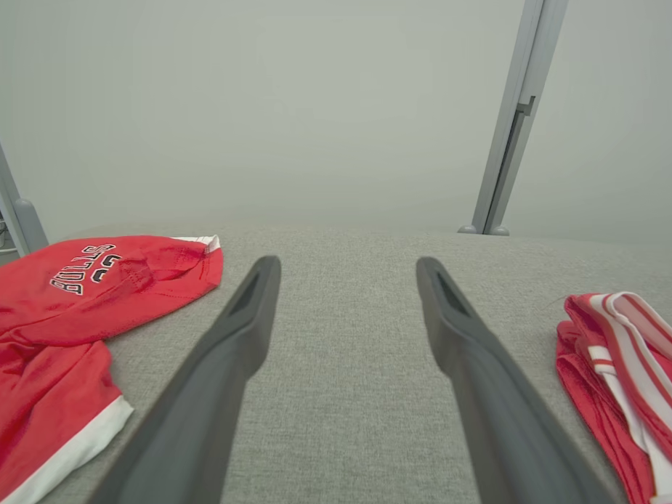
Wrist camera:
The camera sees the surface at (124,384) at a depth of 23.5 cm.
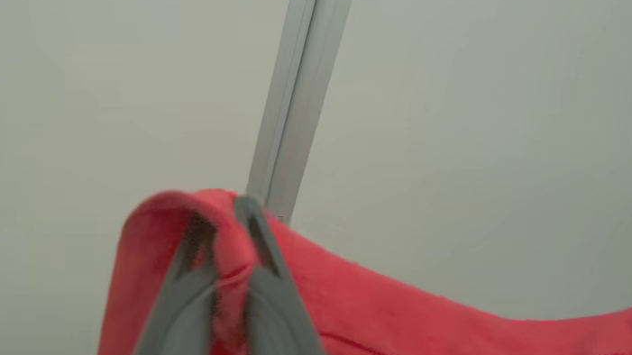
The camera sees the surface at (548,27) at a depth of 60.1 cm.
